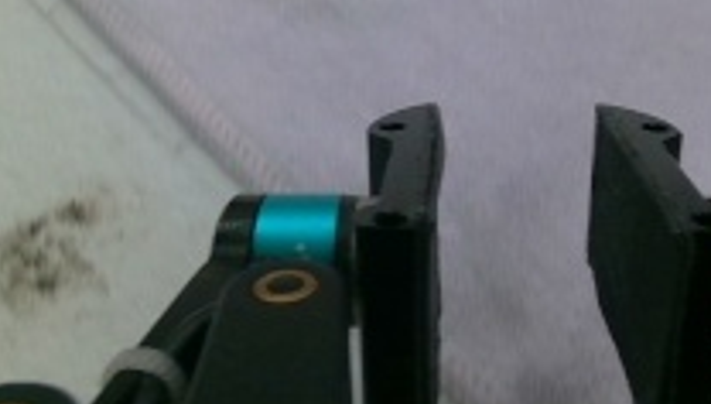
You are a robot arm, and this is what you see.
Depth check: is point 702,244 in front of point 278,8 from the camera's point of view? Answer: Yes
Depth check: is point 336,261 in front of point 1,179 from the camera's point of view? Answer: Yes
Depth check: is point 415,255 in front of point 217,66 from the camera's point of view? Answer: Yes
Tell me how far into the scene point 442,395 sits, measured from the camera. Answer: Around 13.0 centimeters
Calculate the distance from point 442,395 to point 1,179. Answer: Around 9.3 centimeters
